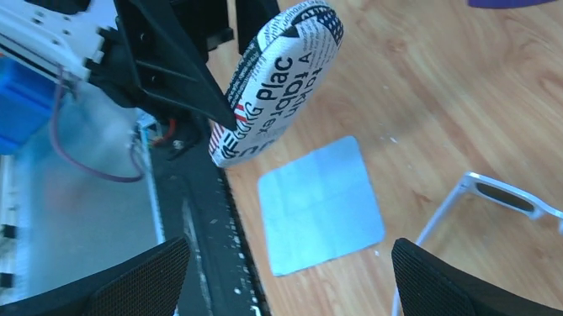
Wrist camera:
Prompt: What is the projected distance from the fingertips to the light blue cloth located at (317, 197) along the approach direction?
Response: About 7.6 in along the axis.

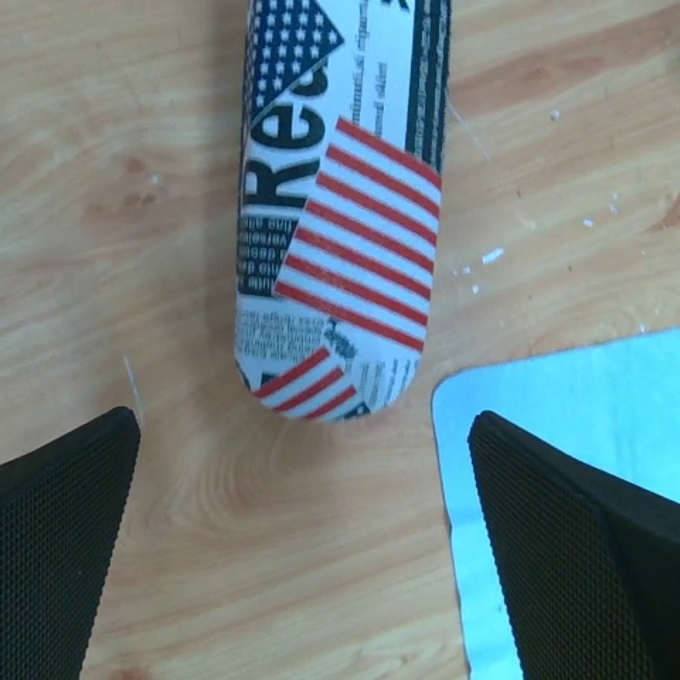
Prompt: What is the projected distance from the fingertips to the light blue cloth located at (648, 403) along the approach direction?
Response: About 2.1 in along the axis.

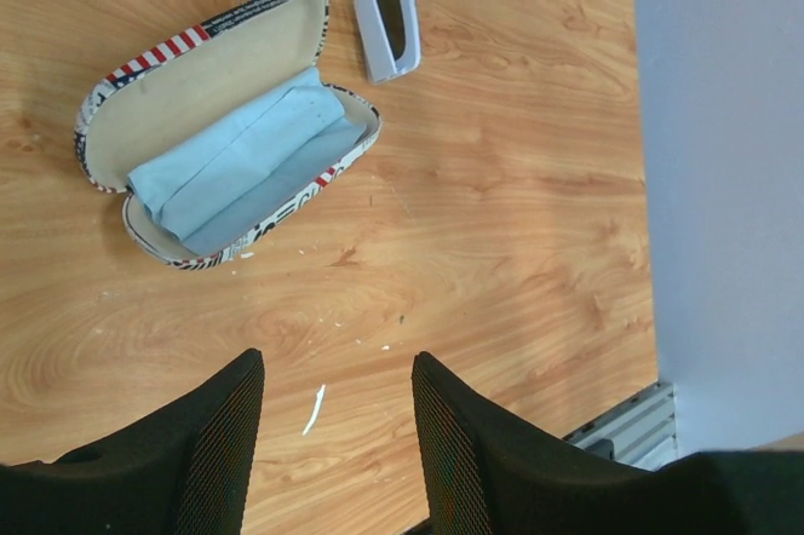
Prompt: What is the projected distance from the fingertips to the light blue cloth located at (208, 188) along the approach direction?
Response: About 5.1 in along the axis.

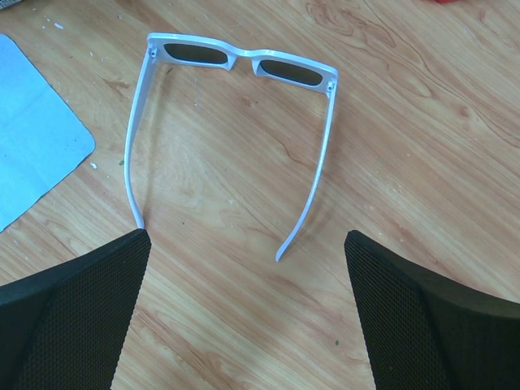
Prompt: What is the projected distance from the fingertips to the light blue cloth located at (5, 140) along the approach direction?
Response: About 5.7 in along the axis.

